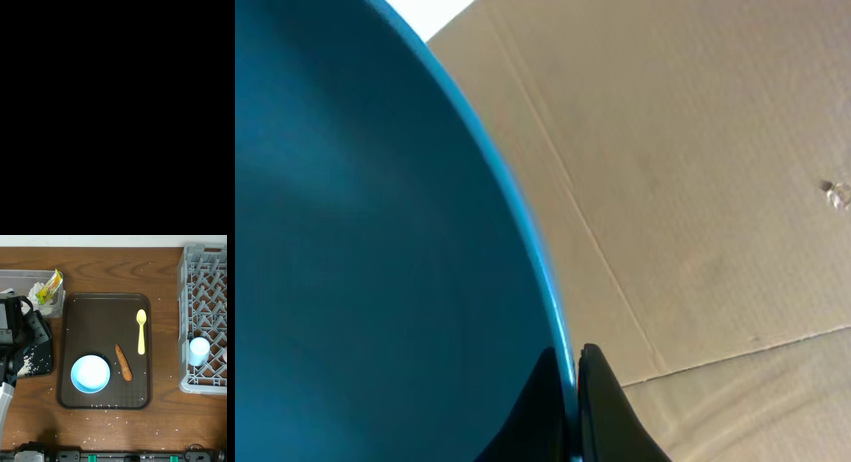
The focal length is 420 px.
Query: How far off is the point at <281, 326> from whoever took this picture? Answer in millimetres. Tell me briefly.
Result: 136 millimetres.
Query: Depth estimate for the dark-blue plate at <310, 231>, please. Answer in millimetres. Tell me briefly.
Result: 128 millimetres, roughly.
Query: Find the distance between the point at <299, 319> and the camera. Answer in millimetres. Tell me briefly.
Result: Roughly 135 millimetres from the viewpoint.
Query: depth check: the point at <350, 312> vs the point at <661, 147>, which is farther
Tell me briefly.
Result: I'd go with the point at <661, 147>.
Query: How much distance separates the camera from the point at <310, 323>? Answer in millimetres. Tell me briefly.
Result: The camera is 135 millimetres from the point at <310, 323>.
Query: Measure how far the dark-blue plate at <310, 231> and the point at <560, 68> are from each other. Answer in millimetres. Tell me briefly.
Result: It comes to 293 millimetres.
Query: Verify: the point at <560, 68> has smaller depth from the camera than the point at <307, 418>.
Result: nope
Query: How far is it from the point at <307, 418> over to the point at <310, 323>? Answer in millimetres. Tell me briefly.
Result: About 32 millimetres, straight-line.
